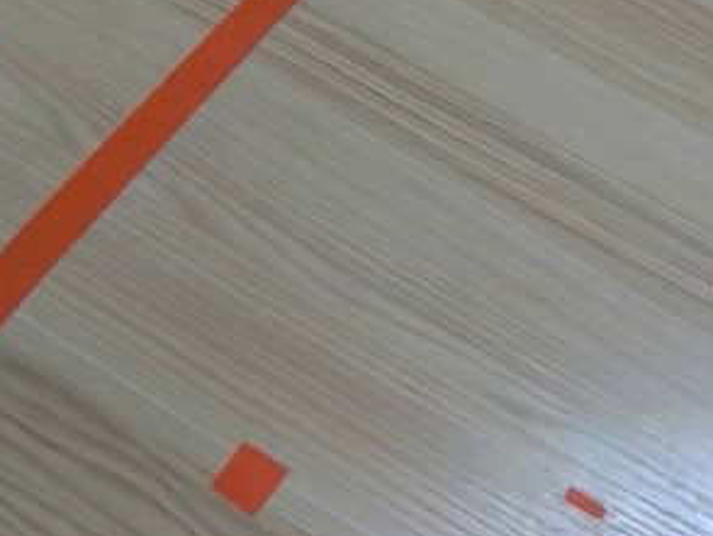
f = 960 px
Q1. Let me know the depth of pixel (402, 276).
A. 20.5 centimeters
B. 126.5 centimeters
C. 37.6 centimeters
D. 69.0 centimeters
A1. C

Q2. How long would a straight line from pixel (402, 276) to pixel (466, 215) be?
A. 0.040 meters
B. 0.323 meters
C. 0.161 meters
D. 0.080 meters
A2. A

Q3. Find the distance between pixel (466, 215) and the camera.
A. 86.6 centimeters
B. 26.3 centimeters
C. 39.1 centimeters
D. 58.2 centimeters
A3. C

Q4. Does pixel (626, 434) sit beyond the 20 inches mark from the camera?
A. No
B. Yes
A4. A

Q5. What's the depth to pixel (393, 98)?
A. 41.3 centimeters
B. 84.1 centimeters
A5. A

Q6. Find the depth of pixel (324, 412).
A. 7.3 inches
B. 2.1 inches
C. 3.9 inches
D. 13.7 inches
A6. D

